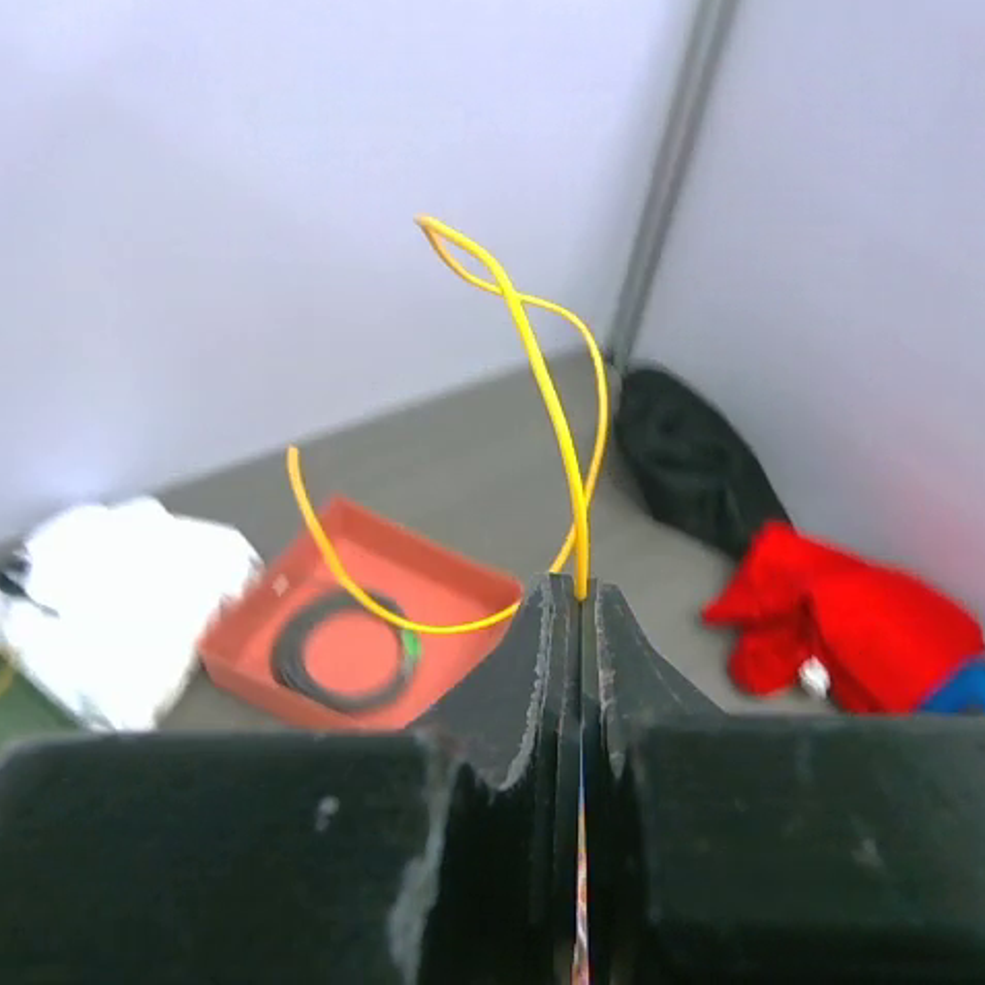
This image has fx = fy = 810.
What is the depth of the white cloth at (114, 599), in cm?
63.4
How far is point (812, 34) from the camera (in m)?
0.723
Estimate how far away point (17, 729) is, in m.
0.602
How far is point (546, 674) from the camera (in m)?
0.093
